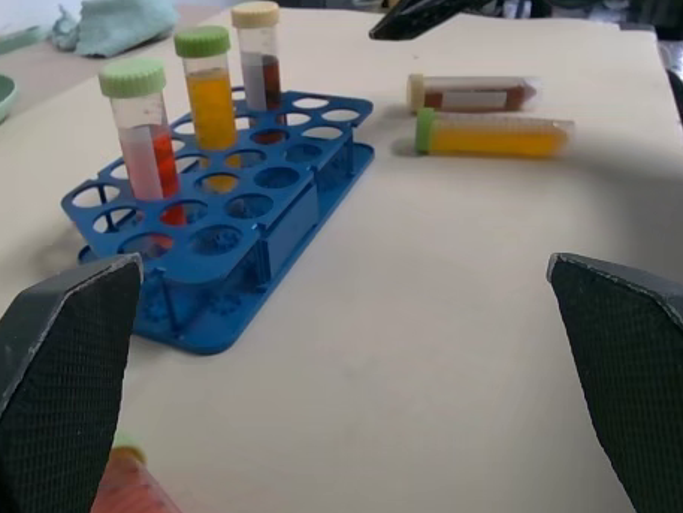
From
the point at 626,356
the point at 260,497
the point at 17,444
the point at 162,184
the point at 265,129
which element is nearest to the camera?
the point at 17,444

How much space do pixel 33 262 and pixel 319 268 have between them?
185 millimetres

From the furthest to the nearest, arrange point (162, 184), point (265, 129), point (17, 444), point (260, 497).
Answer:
point (265, 129), point (162, 184), point (260, 497), point (17, 444)

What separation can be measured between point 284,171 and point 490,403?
0.592 feet

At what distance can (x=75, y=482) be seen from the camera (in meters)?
0.072

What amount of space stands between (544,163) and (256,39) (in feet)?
0.762

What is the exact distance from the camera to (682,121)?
51.6 cm

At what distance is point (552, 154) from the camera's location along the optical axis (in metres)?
0.460

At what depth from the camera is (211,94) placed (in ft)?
1.202

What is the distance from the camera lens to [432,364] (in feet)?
0.944

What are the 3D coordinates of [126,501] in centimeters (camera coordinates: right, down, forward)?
(-7.6, 8.7, 20.5)

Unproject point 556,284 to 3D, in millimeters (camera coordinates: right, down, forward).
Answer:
(36, 5, 102)

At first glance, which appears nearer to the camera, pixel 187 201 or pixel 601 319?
pixel 601 319

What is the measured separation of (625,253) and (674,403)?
312 mm

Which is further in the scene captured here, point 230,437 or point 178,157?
point 178,157

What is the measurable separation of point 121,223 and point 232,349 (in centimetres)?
10.3

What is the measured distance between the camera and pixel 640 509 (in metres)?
0.083

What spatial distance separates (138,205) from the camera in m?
0.329

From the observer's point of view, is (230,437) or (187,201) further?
(187,201)

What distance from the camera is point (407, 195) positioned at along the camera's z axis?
1.373 feet

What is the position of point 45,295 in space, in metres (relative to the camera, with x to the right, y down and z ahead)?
(-0.038, 0.005, 0.072)

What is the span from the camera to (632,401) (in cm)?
8.3

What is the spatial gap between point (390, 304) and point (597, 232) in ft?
0.485
